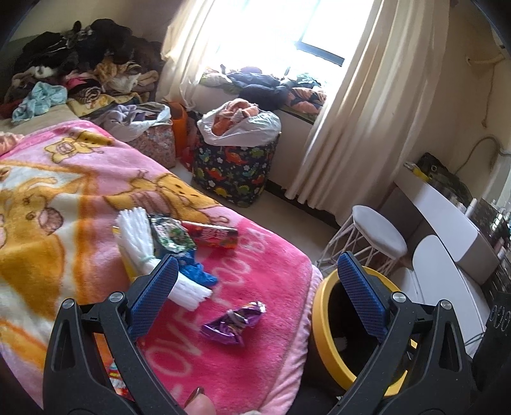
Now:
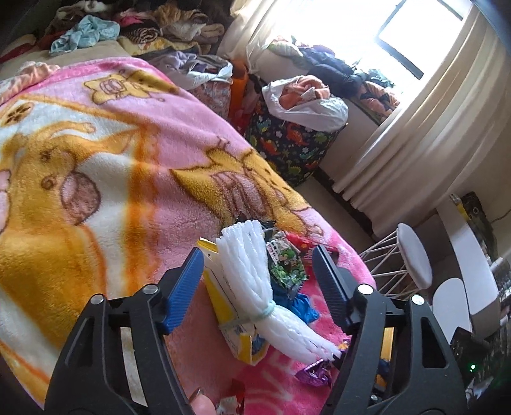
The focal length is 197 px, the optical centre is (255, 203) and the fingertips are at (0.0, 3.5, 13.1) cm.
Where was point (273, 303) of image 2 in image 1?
[152, 256]
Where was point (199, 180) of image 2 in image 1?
[120, 199]
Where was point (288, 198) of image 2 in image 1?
[193, 200]
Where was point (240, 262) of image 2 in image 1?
[126, 230]
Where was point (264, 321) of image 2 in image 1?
[144, 266]
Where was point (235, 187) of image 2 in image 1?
[144, 199]
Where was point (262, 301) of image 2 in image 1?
[141, 252]
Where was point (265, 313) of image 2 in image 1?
[143, 260]
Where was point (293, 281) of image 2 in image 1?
[181, 249]
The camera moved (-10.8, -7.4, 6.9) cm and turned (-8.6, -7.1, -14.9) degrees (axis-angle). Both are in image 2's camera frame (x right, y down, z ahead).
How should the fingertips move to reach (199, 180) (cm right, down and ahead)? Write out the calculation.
Same point in image 1: (120, 199)
Lens distortion: too large to triangulate
Depth by eye ≈ 21.2 cm
Right of the camera ≈ -6.3 cm
Down from the camera ≈ -2.5 cm
From the fingertips = (right, down, depth) − fingertips = (-6.3, -2.5, 21.2) − (0.0, 3.5, 13.1) = (-6.3, -6.0, 8.1) cm
If I closed now, would that point be between the fingertips? no
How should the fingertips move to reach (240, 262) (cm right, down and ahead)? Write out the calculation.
Same point in image 1: (126, 230)
Lens distortion: large, but it has little effect on this depth
Corrected for the turn = (126, 230) rotated by (8.6, 7.1, 14.9) degrees = (159, 171)
Parallax in y = 171 − 262 = -91 px
Pixels from centre = 171 − 203 = -32 px
Depth = (focal length × move down − pixels from centre × move ahead) ÷ parallax = (197 × (-7.4) − (-32) × 6.9) ÷ (-91) = (-1457.8 − (-220.8)) ÷ (-91) = -1237 ÷ (-91) = 13.6 cm
Right of the camera ≈ -1.1 cm
Down from the camera ≈ 4.3 cm
From the fingertips = (right, down, depth) − fingertips = (-1.1, 4.3, 13.6) − (0.0, 3.5, 13.1) = (-1.1, 0.8, 0.5) cm
If I closed now, would that point be between the fingertips? yes
